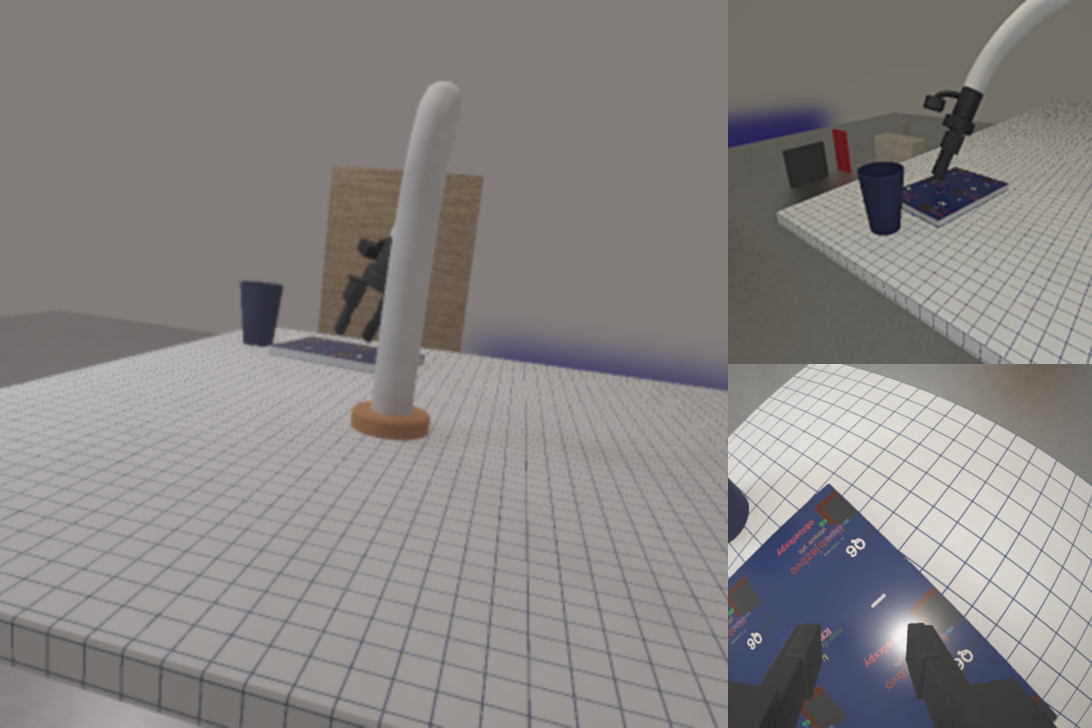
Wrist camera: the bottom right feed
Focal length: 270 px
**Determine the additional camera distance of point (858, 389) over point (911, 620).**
Approximately 8.5 centimeters

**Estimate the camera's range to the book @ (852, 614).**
Approximately 15.7 centimeters

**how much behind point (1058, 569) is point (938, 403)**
Approximately 5.2 centimeters

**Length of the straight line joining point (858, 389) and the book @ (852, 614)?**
Approximately 22.3 centimeters

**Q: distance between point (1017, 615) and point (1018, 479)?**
Approximately 10.5 centimeters

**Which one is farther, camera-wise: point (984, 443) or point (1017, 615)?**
Point (984, 443)

